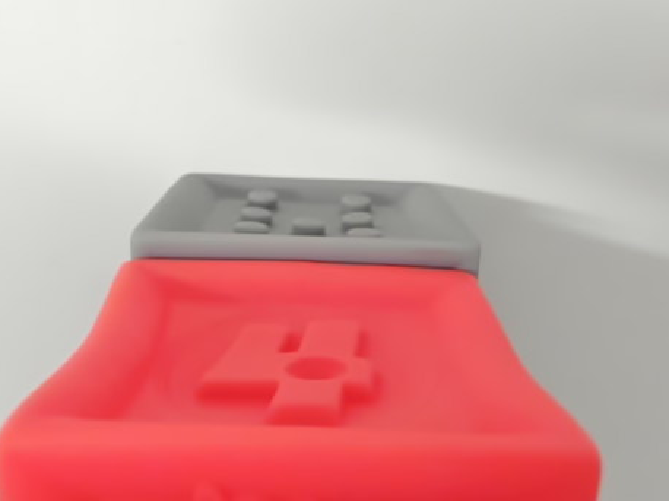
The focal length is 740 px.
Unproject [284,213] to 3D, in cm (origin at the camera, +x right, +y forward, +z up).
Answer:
(-1.0, 14.7, 0.7)

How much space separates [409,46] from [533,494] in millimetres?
108

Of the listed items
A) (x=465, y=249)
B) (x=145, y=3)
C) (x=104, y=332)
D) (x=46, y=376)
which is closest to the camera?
(x=104, y=332)

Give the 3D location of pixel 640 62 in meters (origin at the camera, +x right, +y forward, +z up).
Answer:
(0.064, 0.160, 0.040)

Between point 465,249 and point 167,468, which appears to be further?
point 465,249

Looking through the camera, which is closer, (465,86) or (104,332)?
(104,332)

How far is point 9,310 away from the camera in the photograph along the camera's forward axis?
17.0 cm

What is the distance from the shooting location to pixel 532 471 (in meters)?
0.073

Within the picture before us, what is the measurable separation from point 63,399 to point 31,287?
0.102 metres

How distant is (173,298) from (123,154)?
0.070m

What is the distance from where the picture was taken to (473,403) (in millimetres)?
84

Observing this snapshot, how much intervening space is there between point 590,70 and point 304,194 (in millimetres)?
66

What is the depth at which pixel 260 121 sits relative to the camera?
161mm

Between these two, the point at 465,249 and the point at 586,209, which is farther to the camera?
the point at 586,209

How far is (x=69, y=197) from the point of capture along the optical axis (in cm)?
16.3

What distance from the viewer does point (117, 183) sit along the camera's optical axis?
0.535 ft

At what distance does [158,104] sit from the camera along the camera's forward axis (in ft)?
0.521

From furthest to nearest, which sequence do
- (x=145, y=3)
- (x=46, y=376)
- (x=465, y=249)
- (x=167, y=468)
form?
(x=46, y=376) > (x=145, y=3) > (x=465, y=249) > (x=167, y=468)

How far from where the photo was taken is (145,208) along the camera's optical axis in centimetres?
16.5

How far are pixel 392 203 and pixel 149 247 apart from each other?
60 mm

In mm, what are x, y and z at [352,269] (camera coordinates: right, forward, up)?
(3, 110, -3)

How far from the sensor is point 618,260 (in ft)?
0.563

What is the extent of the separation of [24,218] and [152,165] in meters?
0.032
